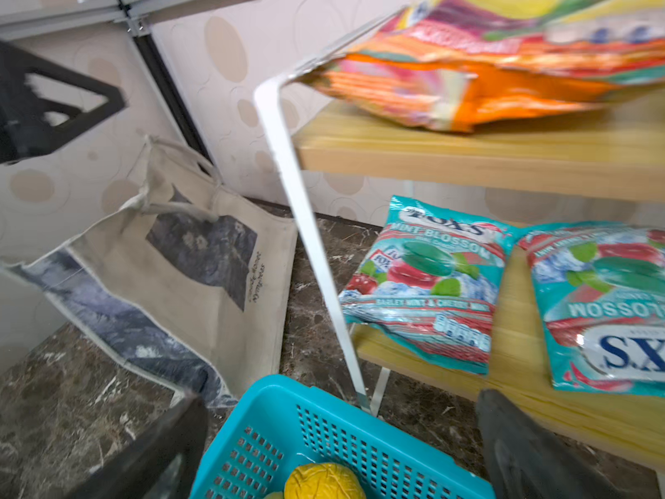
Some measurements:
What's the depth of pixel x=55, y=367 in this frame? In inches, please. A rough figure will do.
Roughly 20 inches.
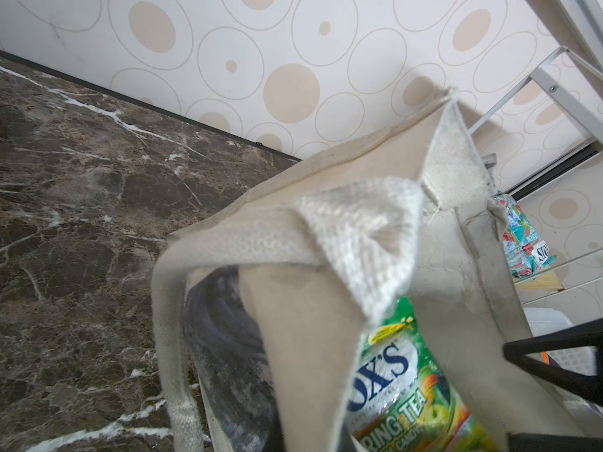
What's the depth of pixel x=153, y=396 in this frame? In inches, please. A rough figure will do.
Roughly 9 inches.
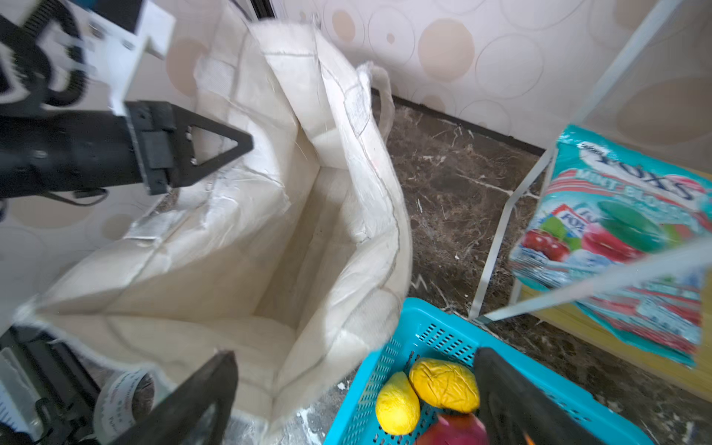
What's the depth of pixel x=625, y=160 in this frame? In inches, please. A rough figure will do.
Roughly 9 inches.
